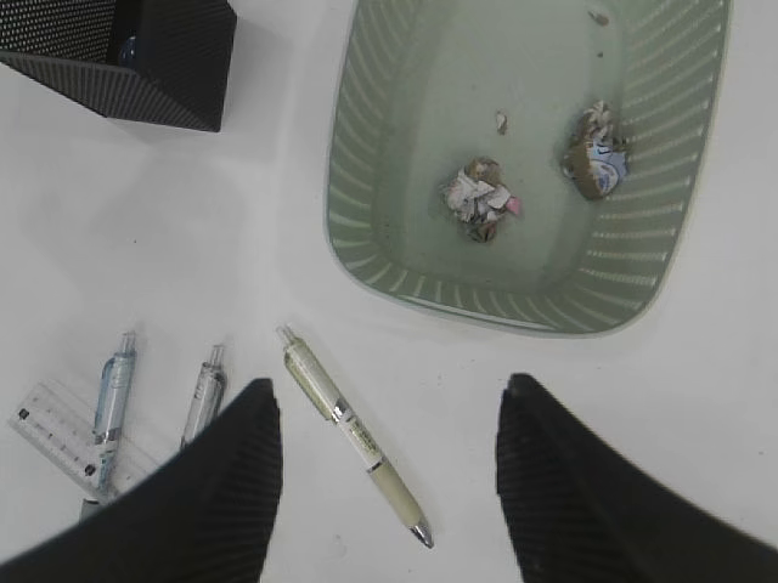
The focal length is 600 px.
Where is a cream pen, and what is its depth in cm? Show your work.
Pixel: (354, 439)
Endpoints: (278, 329), (430, 547)
Size in pixels = √((430 − 278)² + (547 − 329)²) = 266 px
True size ≈ 14.7 cm
Distance from the camera = focal length × true size / size in pixels = 600 × 14.7 / 266 = 33.2 cm
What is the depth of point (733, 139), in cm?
33.7
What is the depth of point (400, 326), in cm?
34.3
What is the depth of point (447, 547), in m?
0.338
